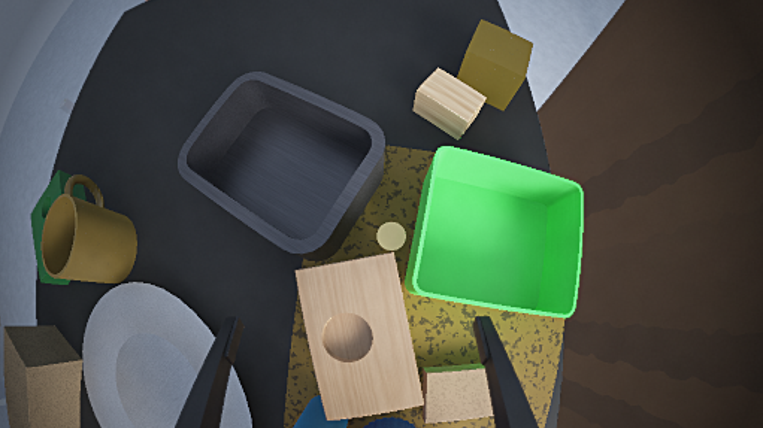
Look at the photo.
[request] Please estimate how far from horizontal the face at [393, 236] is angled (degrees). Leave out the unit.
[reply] 0
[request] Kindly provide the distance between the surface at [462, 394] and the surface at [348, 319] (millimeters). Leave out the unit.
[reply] 118
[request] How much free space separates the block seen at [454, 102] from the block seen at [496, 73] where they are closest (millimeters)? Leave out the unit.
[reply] 16
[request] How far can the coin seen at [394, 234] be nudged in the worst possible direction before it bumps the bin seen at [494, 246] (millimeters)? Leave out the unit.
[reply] 6
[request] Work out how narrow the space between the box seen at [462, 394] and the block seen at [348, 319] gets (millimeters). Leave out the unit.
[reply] 10
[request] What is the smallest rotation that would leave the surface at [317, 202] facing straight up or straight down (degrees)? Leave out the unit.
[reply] 0
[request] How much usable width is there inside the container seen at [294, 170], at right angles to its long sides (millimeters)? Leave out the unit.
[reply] 90
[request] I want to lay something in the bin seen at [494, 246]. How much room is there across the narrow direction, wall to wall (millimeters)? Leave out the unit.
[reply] 97
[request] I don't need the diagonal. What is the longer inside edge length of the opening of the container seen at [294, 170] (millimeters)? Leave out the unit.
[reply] 130
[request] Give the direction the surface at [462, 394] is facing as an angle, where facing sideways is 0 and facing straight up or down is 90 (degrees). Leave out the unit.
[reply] 90
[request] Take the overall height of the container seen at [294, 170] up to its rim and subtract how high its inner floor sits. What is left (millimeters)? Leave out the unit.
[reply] 45
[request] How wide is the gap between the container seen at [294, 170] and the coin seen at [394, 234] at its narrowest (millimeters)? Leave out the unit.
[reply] 19
